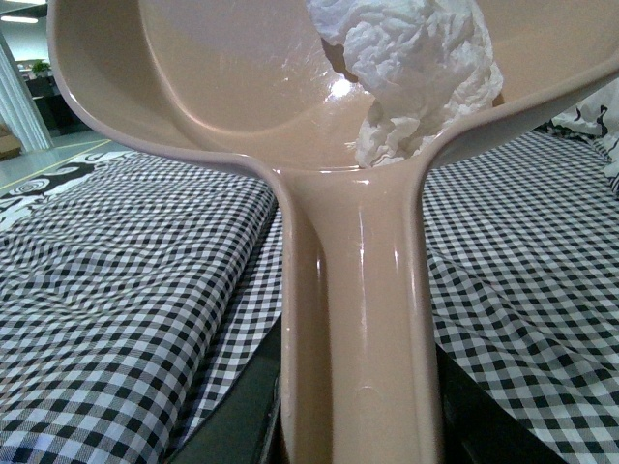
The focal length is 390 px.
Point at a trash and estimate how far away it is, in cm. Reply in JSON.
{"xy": [416, 68], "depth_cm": 12.4}
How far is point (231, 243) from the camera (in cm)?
60.9
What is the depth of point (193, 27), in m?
0.19
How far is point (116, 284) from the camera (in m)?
0.53
